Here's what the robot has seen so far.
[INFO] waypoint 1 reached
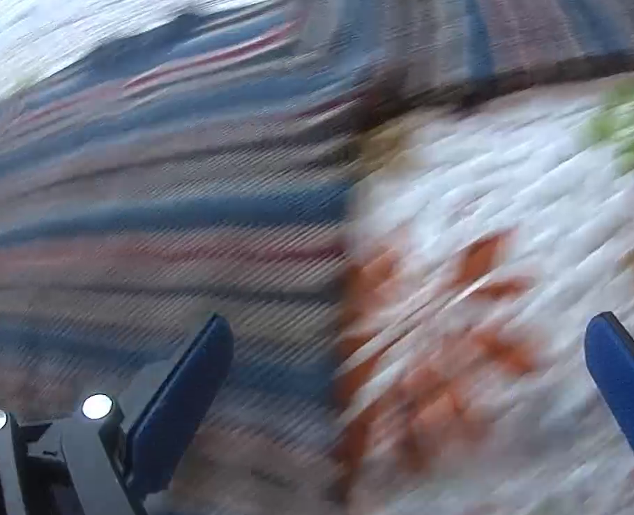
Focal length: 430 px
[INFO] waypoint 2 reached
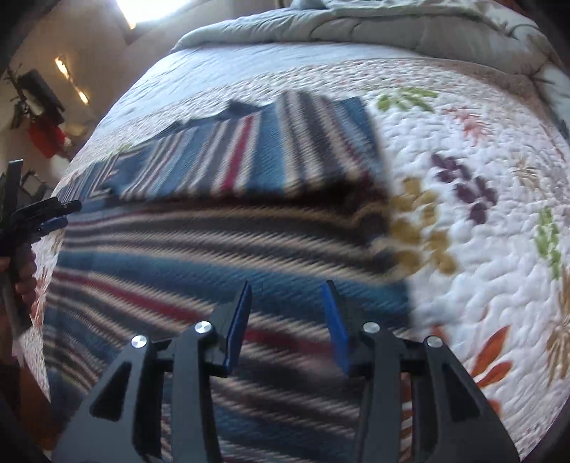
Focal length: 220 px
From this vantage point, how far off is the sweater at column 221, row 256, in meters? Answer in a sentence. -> It's about 0.169 metres away.
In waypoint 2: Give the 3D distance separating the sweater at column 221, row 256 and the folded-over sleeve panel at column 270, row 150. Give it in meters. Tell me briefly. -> Around 0.116 metres.
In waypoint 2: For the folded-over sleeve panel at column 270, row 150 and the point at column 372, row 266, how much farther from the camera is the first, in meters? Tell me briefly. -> Around 0.071 metres, I think.
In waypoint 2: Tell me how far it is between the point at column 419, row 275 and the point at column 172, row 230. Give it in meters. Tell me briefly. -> Looks like 0.222 metres.
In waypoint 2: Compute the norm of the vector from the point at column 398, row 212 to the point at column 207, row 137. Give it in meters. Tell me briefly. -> Somewhere around 0.250 metres.
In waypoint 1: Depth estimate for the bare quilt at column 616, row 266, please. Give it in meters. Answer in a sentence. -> It's about 0.211 metres away.
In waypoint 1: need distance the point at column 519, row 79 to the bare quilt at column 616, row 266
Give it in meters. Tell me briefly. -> Approximately 0.161 metres.
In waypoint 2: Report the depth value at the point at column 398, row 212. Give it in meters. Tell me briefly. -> 0.168 metres, roughly.
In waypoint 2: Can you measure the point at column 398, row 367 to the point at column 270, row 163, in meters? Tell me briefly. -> About 0.186 metres, straight-line.
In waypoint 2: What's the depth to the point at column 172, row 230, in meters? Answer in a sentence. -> It's about 0.195 metres away.
